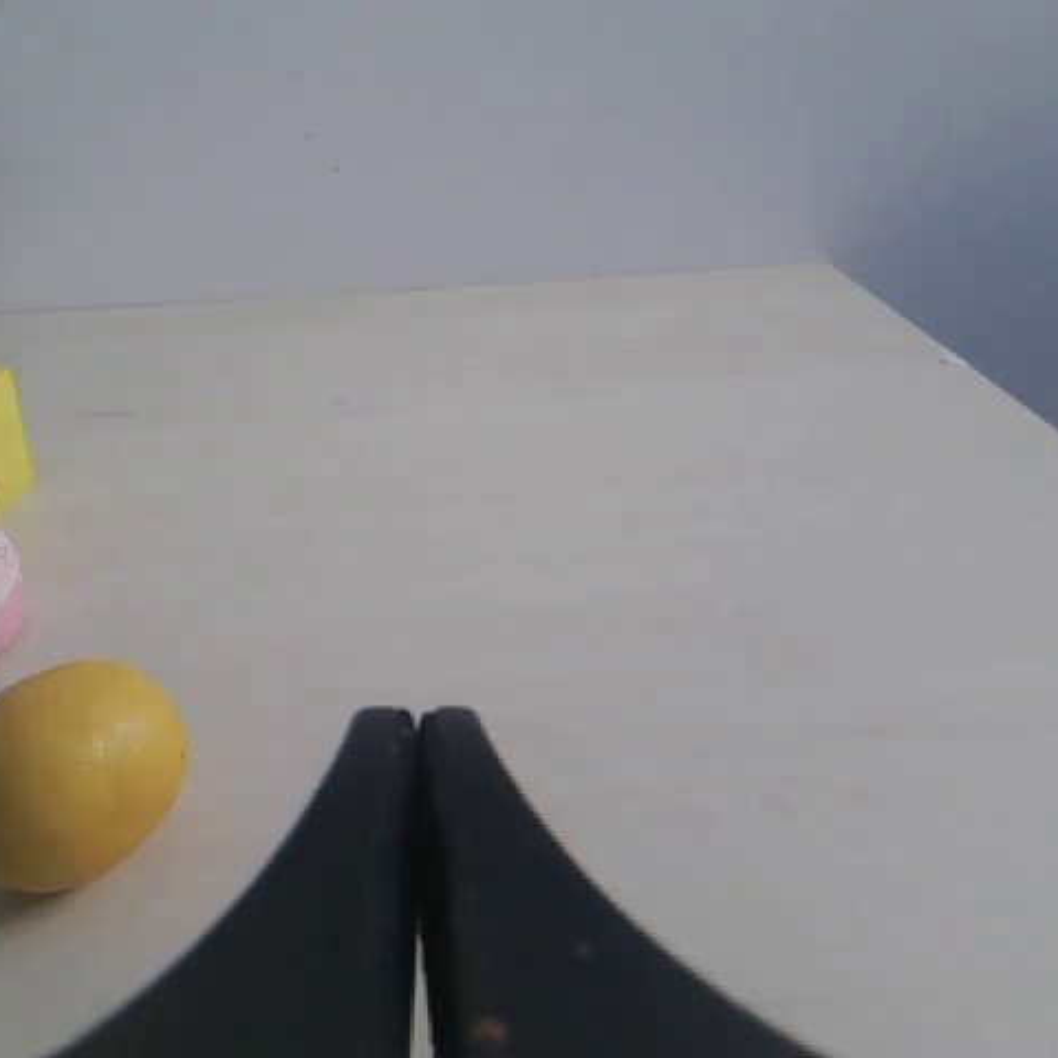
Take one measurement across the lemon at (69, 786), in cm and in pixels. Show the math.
Real span: about 5.7 cm
Opposite edges: (33, 676), (99, 875)
Apparent span = sqrt((99 - 33)^2 + (875 - 676)^2) = 210 px
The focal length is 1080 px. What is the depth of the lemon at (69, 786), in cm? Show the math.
Distance from the camera = focal length * real span / apparent span = 1080 * 5.7 / 210 = 29.3 cm
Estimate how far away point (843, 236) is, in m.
0.715
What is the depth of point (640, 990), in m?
0.068
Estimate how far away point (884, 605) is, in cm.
41.8
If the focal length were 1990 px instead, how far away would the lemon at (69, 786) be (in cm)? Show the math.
Distance from the camera = focal length * real span / apparent span = 1990 * 5.7 / 210 = 54.0 cm
